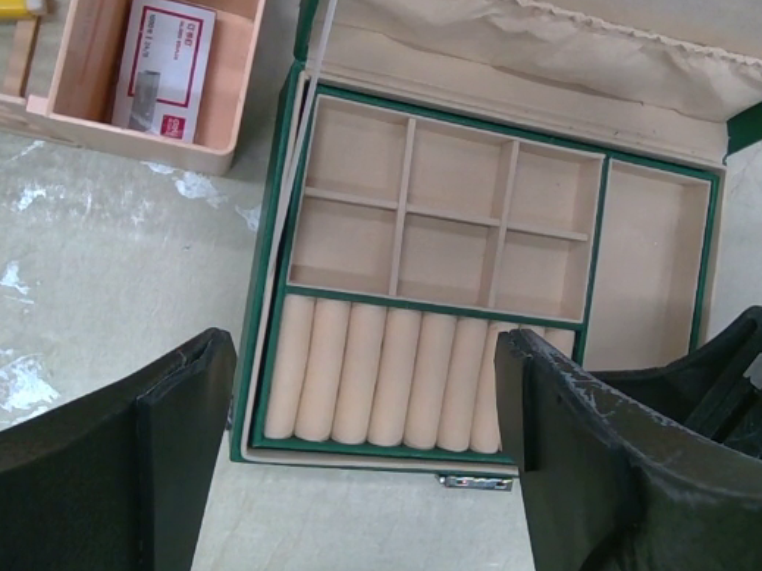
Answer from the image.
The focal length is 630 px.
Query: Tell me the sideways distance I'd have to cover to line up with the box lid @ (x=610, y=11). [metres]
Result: 0.088 metres to the right
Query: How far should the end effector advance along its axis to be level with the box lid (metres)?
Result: around 0.150 metres
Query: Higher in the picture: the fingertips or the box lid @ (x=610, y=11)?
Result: the box lid @ (x=610, y=11)
